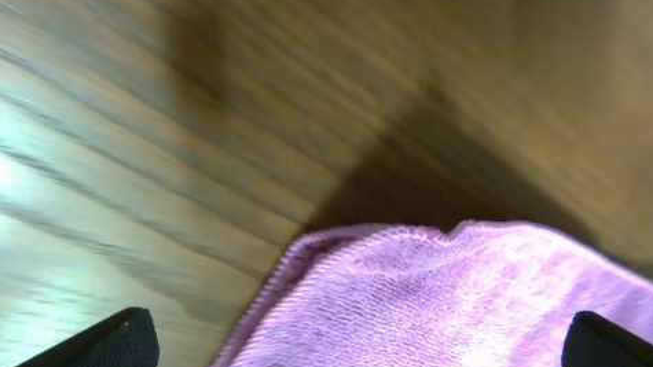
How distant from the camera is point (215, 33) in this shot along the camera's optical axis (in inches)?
5.02

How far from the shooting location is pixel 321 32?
0.445 ft

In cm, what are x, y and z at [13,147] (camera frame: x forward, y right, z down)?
(12.4, -8.4, -1.0)

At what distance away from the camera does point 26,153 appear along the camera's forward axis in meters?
0.126

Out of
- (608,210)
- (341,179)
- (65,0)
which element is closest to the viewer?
(65,0)

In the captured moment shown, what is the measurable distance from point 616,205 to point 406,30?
145mm

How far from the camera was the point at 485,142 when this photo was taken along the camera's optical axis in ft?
0.558

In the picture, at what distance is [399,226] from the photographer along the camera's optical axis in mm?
167

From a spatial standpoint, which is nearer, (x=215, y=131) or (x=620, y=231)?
(x=215, y=131)

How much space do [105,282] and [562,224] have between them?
188mm

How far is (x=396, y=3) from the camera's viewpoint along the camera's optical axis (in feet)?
0.457

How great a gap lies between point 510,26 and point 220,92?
10.3 cm

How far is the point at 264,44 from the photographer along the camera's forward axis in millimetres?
133

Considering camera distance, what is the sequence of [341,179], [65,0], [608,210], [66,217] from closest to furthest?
[65,0] < [66,217] < [341,179] < [608,210]

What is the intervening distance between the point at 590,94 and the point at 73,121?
0.187 m

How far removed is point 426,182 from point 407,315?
0.182 feet

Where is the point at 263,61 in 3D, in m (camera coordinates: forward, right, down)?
(0.134, -0.019, -0.037)

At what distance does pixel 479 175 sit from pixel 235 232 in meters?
0.096

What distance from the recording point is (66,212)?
5.31 inches

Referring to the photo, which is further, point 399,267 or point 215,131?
point 399,267

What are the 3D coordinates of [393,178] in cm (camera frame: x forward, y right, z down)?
(16.4, 2.5, -0.2)

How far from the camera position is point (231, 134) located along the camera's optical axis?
140 millimetres

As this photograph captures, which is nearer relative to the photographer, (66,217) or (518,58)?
(66,217)
